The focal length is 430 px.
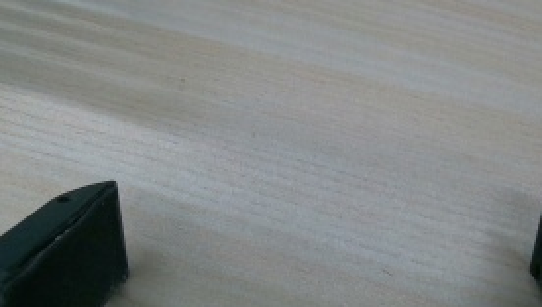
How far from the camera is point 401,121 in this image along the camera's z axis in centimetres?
11.4

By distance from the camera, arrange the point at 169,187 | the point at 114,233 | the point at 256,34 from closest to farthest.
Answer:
the point at 114,233 → the point at 169,187 → the point at 256,34

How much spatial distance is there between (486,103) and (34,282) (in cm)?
11.3

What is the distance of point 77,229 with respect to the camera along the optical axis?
69mm

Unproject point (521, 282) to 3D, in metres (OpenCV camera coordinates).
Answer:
(0.057, 0.029, 0.093)

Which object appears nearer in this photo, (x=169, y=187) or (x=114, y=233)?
(x=114, y=233)

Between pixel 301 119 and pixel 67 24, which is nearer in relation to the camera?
pixel 301 119

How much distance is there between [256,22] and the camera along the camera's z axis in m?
0.13

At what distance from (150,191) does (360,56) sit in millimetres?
70

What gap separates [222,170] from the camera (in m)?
0.11

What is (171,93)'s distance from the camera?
0.12 m

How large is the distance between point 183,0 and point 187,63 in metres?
0.03

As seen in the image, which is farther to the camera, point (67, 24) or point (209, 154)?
point (67, 24)

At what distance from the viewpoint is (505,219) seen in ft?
0.33

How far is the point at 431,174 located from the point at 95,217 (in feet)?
0.26

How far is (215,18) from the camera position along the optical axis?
5.29 inches

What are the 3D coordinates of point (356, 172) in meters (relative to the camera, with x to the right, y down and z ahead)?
(0.022, 0.005, 0.107)

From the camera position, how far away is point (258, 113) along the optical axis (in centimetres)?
11.7

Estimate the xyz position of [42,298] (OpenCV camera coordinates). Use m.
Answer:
(-0.032, 0.021, 0.061)

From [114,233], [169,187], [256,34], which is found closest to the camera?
[114,233]

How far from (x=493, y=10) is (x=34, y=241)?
0.14 metres

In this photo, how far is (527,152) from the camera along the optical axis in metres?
0.11
